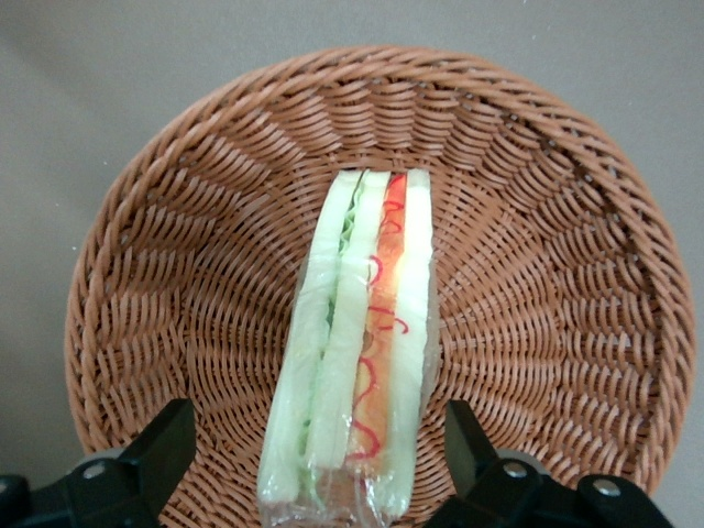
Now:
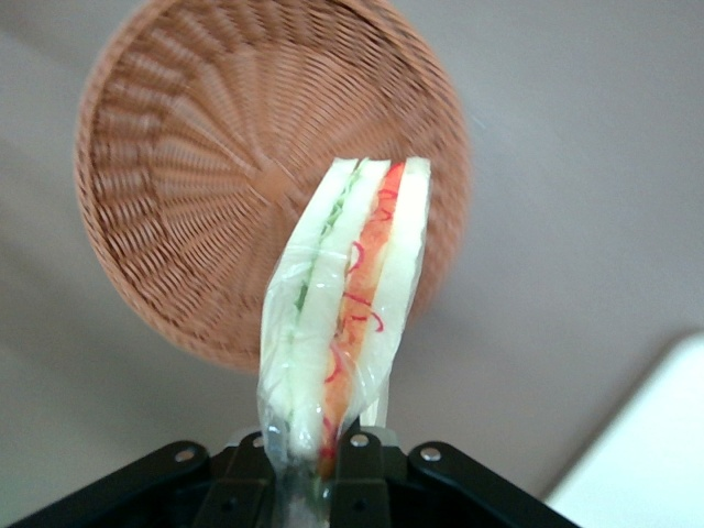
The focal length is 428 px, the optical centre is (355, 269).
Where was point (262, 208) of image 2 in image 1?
hidden
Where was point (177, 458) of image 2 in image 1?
on the gripper
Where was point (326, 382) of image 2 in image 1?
moved
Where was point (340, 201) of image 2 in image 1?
moved
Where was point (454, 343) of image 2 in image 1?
out of view
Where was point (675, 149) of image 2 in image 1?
out of view
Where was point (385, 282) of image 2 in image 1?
moved
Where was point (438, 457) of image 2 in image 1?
on the gripper
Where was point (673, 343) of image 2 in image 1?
out of view
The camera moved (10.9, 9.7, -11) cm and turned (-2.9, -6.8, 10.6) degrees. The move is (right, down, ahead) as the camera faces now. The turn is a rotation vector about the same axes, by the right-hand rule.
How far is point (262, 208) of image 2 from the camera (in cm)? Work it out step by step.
Same point in image 1: hidden, so can't triangulate
Estimated depth ≈ 35.4 cm
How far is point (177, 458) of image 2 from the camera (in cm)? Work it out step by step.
Same point in image 1: it moves with the camera, so can't triangulate
Estimated depth ≈ 10.6 cm
